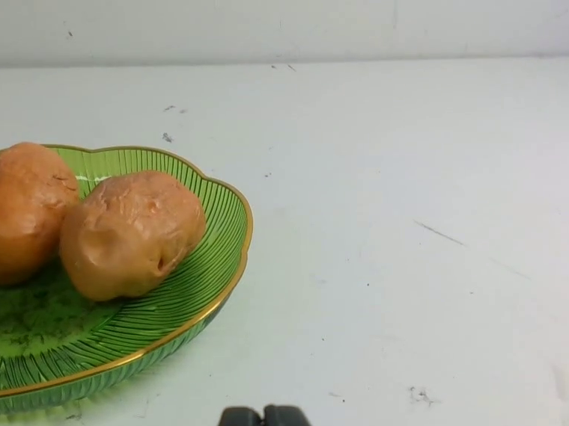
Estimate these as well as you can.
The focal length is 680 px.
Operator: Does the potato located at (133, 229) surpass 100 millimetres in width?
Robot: No
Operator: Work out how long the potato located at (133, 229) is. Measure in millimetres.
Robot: 87 millimetres or so.
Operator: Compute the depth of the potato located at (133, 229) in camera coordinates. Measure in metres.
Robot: That's 0.357 metres.
